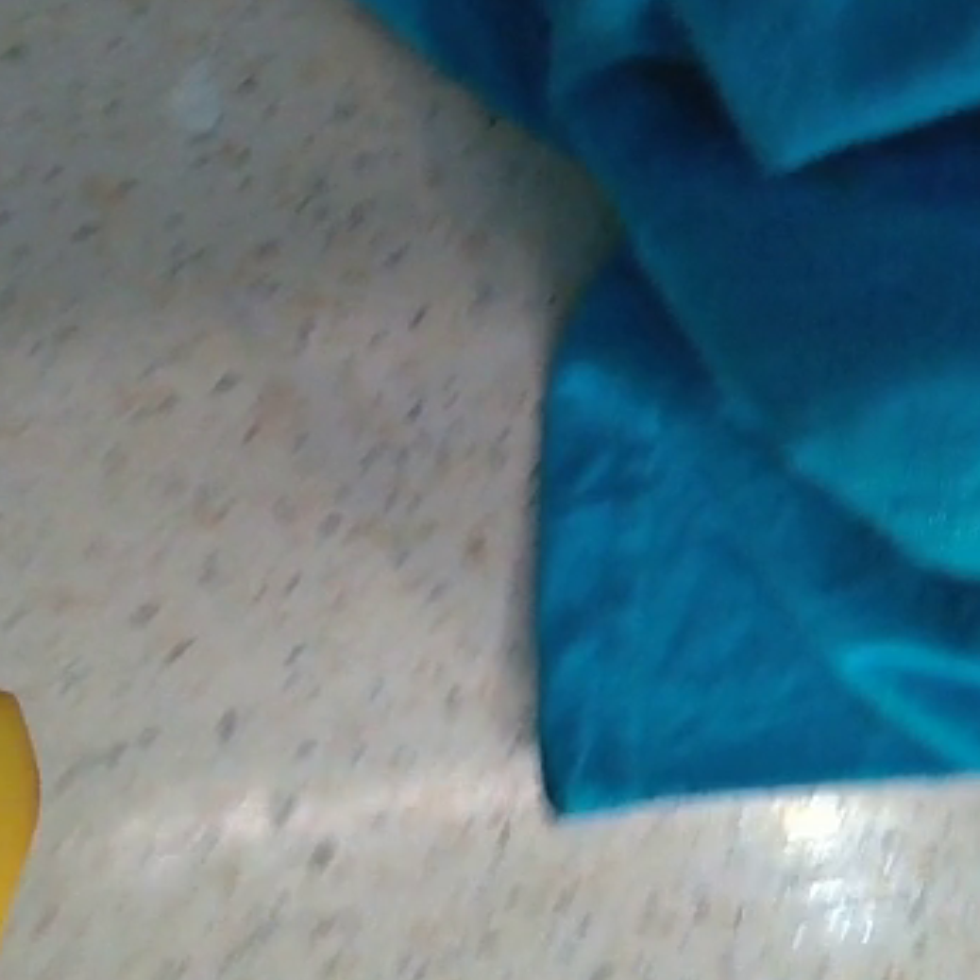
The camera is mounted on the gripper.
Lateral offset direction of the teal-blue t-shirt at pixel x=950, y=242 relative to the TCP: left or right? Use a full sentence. Relative to the gripper, the teal-blue t-shirt at pixel x=950, y=242 is on the right.
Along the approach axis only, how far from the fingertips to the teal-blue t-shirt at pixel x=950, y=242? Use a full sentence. Moving straight along its axis, the tool tip reaches the level of the teal-blue t-shirt at pixel x=950, y=242 after 0.048 metres.
